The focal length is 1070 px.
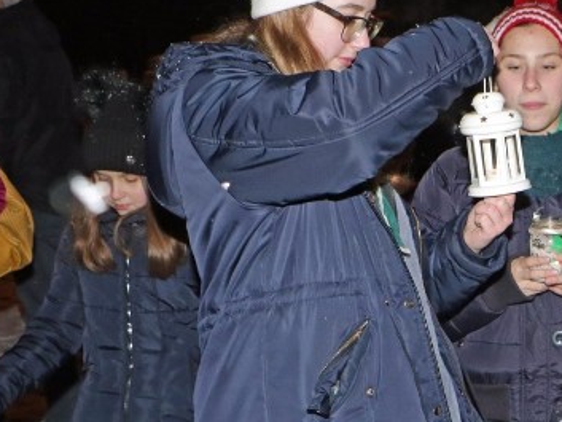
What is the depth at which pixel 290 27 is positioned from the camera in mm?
2426

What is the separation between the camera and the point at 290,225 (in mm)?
2265

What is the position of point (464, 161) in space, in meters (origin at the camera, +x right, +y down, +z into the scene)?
(0.62, -0.17, 3.62)

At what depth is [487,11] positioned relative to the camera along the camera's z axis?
406 inches

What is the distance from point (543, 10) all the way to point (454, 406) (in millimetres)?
1748

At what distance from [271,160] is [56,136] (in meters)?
4.55

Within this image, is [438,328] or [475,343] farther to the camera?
[475,343]

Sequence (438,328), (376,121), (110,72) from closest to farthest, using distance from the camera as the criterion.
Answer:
(376,121), (438,328), (110,72)

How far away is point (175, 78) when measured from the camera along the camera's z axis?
230cm

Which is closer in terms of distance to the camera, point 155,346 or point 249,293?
point 249,293

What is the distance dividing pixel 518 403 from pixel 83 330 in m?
1.55

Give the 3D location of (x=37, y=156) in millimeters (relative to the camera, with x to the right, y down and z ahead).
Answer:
(-1386, -312, 6445)

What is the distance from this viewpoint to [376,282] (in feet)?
7.48

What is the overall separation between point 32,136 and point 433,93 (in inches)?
183

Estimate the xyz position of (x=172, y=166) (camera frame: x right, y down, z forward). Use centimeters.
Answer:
(-23, -9, 233)

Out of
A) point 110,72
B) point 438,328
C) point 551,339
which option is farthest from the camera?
point 110,72

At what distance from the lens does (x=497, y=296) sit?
3.33 meters

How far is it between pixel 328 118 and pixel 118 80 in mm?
2154

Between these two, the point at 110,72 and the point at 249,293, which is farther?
the point at 110,72

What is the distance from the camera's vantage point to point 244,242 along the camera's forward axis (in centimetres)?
228

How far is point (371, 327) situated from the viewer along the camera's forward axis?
7.34 feet

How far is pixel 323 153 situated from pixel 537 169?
1.59 m

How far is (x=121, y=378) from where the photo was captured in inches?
146
